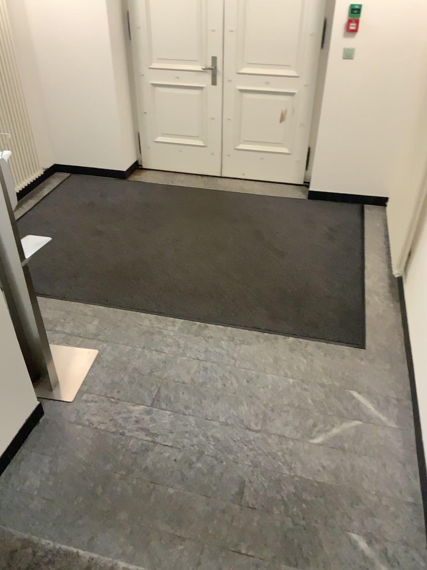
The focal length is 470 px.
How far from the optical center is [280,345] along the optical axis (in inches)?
117

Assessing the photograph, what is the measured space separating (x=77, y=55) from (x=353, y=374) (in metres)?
3.66

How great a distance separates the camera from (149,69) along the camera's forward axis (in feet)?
14.8

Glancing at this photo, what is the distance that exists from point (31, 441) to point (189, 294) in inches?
56.3

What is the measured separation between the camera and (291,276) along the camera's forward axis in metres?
3.57

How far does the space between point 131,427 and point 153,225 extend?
2150mm

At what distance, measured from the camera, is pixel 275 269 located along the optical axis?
3.64 metres

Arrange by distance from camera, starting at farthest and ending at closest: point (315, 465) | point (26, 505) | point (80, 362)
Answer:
point (80, 362) > point (315, 465) > point (26, 505)

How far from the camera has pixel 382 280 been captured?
3514 mm

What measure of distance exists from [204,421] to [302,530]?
2.33 ft

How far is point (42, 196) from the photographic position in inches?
175

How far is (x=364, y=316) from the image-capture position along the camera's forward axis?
317 cm

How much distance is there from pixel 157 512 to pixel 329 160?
333 cm

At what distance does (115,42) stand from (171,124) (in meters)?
0.90

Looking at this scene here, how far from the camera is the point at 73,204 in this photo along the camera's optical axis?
14.6 feet

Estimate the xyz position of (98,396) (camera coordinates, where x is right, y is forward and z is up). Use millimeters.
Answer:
(-637, 2635, -652)

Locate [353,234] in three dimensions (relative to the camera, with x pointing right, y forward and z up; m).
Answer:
(1.22, 4.11, 0.39)

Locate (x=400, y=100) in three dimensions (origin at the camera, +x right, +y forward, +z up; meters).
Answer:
(1.52, 3.84, 1.44)

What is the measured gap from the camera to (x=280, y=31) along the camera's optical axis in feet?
13.4

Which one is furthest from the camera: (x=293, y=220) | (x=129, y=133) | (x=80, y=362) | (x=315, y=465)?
(x=129, y=133)

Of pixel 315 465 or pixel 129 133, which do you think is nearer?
pixel 315 465
